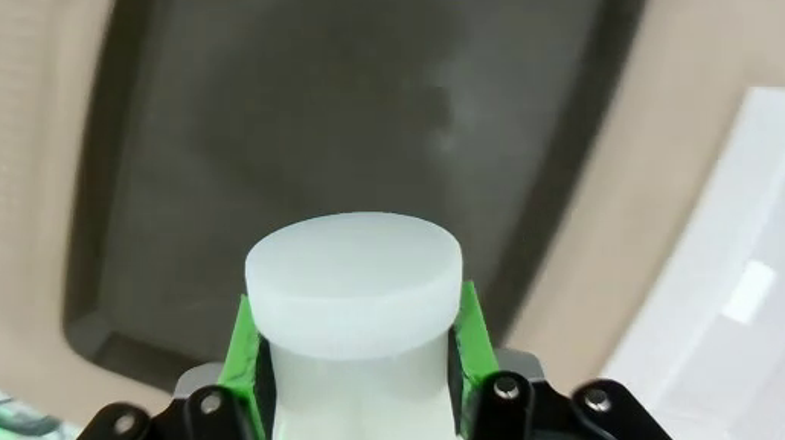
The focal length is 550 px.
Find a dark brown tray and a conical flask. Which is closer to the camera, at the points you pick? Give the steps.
Dark brown tray: at (368, 78), depth ≈ 31.9 cm
Conical flask: at (352, 277), depth ≈ 12.4 cm
Depths: 12.4 < 31.9
Answer: conical flask
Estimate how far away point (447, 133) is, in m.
0.329
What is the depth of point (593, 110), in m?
0.317
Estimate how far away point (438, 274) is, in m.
0.123
